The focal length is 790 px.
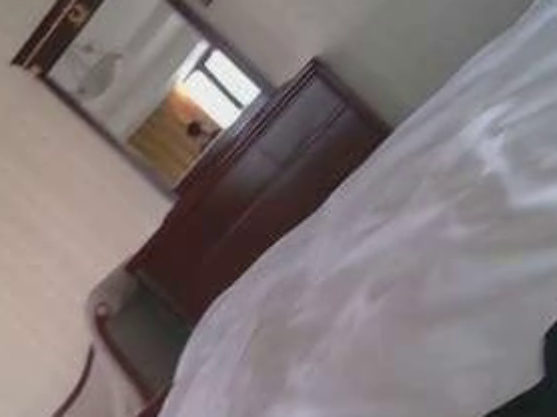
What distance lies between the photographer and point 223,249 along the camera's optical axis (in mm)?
3244

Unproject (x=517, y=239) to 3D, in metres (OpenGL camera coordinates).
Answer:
(0.176, -0.024, -0.593)

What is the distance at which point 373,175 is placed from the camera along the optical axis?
130.5 centimetres

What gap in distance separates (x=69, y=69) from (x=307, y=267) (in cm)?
273.7

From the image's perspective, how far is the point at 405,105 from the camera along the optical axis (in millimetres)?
3509

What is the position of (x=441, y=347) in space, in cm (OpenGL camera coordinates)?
(11.3, -9.8, -54.9)

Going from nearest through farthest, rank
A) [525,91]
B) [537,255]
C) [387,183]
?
[537,255], [525,91], [387,183]

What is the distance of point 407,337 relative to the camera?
0.60 metres

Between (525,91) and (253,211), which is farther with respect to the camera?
(253,211)

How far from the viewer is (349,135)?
10.235 feet

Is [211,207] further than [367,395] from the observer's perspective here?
Yes

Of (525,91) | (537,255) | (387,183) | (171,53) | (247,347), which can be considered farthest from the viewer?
(171,53)

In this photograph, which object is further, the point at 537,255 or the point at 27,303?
the point at 27,303

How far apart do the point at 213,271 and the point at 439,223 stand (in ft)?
8.35

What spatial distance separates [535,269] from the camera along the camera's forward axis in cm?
53.6

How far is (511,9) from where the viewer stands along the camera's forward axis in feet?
11.19

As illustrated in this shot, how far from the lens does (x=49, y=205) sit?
3755mm

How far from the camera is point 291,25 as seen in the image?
3.51 metres

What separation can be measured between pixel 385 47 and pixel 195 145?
936 mm

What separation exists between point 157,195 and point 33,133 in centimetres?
66.3

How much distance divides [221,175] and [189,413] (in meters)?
2.20

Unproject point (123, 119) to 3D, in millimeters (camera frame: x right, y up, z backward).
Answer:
(-713, 403, -3614)

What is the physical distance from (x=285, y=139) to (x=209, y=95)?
0.59m
